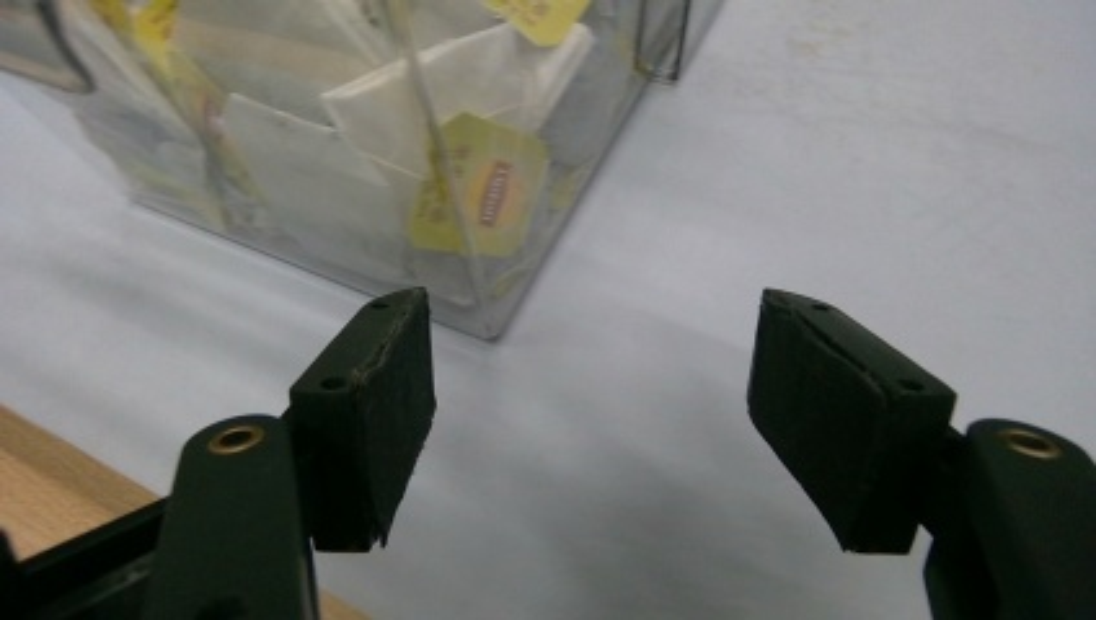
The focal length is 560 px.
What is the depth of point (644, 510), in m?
0.129
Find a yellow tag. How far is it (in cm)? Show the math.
Pixel: (497, 156)
Edges: (459, 253), (503, 126)
Span in the image = √((503 − 459)² + (253 − 126)²) = 134 px
True span ≈ 3.0 cm
Depth = focal length × true span ÷ span in the image = 560 × 3.0 ÷ 134 = 12.5 cm
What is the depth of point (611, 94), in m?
0.169
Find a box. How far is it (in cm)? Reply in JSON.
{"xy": [368, 135], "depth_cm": 11.1}
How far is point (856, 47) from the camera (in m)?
0.209
